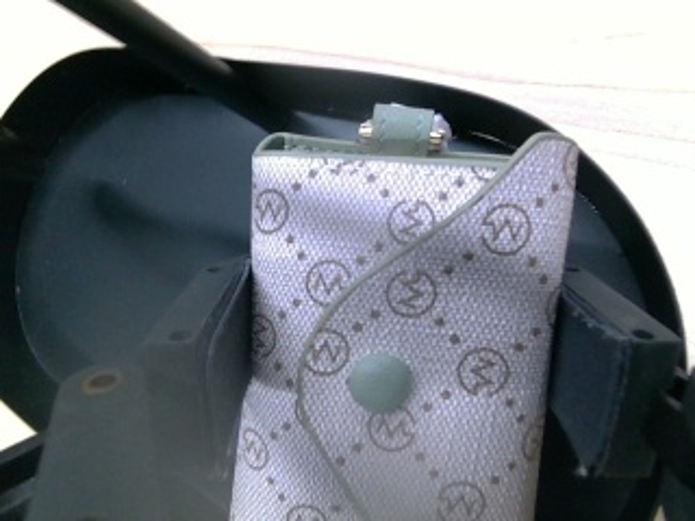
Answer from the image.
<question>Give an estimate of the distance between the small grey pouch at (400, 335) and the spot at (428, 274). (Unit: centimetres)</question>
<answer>1.1 cm</answer>
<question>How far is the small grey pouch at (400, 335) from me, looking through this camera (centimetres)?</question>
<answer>8.0 cm</answer>
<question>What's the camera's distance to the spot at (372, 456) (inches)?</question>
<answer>3.3 in</answer>
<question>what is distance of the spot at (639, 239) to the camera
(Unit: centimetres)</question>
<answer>10.7 cm</answer>
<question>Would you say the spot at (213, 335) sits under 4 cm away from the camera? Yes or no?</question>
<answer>No</answer>
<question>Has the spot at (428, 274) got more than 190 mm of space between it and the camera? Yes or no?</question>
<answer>No</answer>
